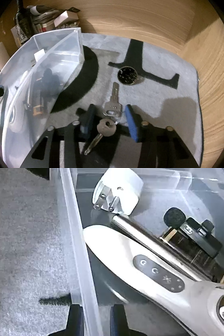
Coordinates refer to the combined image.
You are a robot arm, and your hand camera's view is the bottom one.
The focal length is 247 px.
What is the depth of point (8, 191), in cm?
22.3
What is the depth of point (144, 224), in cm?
22.4
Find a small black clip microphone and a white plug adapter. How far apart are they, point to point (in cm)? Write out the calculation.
Small black clip microphone: pixel (194, 240), depth: about 20.1 cm
White plug adapter: pixel (120, 187), depth: about 20.1 cm
Gap across the image: about 7.7 cm
Depth gap = 20.1 - 20.1 = 0.0 cm
Distance = sqrt(gap across the image^2 + depth gap^2) = sqrt(7.7^2 + 0.0^2) = 7.7 cm
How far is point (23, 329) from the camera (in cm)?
15.2
